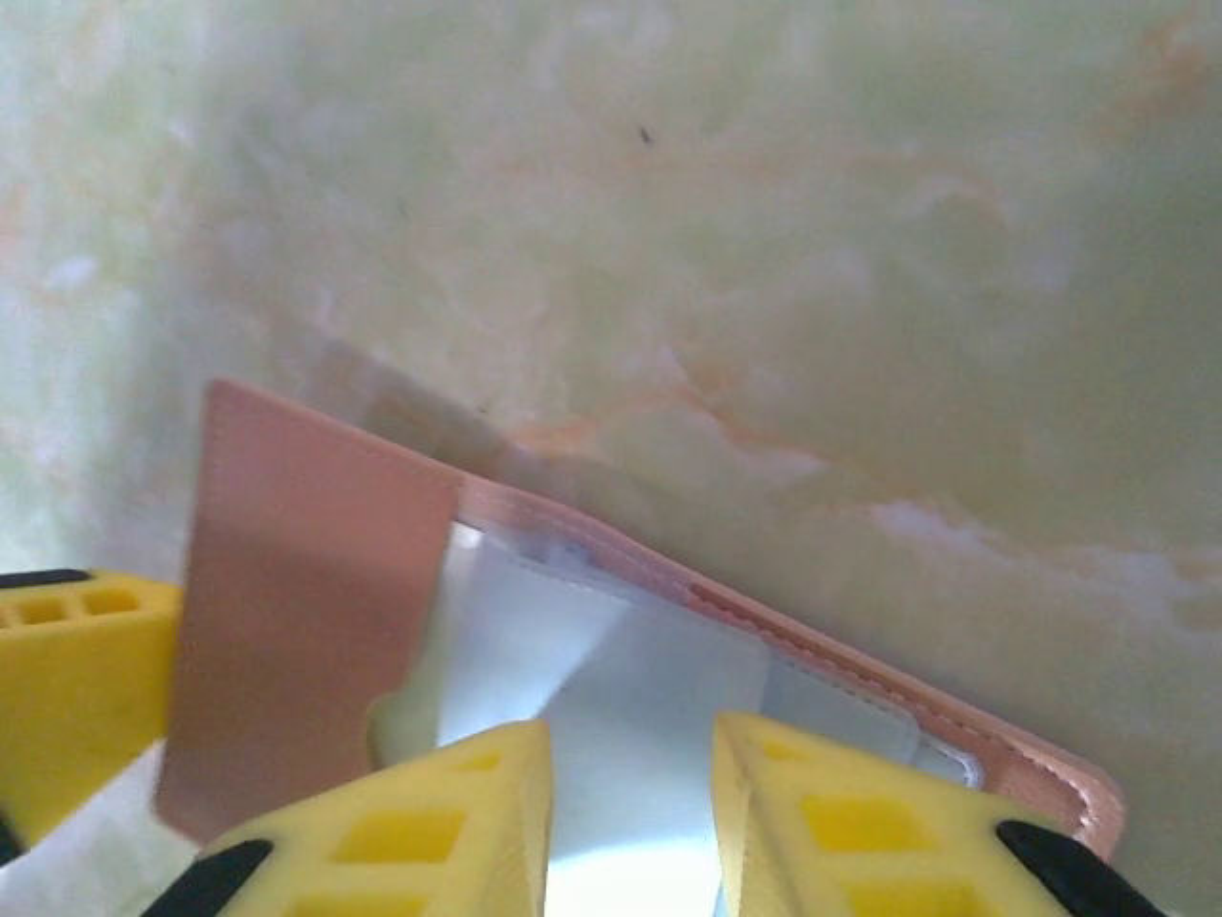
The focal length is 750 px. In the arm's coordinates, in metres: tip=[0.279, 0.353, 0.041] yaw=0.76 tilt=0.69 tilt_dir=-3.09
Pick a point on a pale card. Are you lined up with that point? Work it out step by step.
Pale card: pixel (652, 707)
Where the gripper would land if lowered vertically: (697, 706)
Offset right in the image: about -0.007 m
Offset up in the image: about -0.002 m
Image right, in the arm's axes = (cos(yaw), sin(yaw)) = (cos(0.76), sin(0.76)) = (0.725, 0.689)
Image up, in the arm's axes = (-sin(yaw), cos(yaw)) = (-0.689, 0.725)
Move = offset right * image right + offset up * image up = -0.007 * (0.725, 0.689) + (-0.002) * (-0.689, 0.725) = (-0.004, -0.006) m
New position = tip + move = (0.279, 0.353) + (-0.004, -0.006) = (0.275, 0.347) m
Length of the move = sqrt((-0.004)^2 + (-0.006)^2) = 0.007 m
Lined up (within 0.02 m)? 0.007 < 0.02, so yes
